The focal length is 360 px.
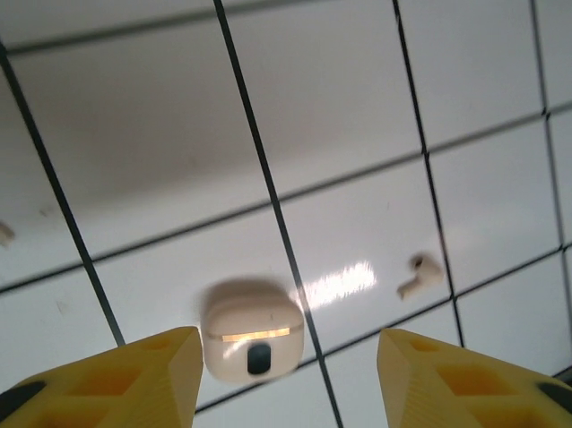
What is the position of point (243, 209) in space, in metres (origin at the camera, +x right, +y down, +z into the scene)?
(-0.023, -0.003, 0.191)

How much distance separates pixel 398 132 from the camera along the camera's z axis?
211mm

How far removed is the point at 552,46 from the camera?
23.5 cm

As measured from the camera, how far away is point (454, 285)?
23.7 centimetres

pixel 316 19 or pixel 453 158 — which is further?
pixel 453 158

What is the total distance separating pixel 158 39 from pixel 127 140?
50 mm

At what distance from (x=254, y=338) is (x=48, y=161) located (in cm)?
13.0

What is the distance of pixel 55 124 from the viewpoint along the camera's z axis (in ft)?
0.532

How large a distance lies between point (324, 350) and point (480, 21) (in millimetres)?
224

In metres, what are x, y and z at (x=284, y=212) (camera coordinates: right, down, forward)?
(-0.001, -0.001, 0.198)

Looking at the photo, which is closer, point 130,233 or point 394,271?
point 130,233

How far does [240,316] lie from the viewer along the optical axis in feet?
0.598

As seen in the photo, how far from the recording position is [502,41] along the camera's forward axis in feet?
0.735

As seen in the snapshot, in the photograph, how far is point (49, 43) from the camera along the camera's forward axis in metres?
0.158

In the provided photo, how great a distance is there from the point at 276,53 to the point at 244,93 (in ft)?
0.091

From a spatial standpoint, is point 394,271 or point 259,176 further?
point 394,271

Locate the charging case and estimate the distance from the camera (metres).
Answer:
(253, 338), 0.180 metres

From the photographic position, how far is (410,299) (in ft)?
0.752

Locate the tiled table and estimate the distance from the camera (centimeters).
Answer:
(358, 107), 20.2 centimeters
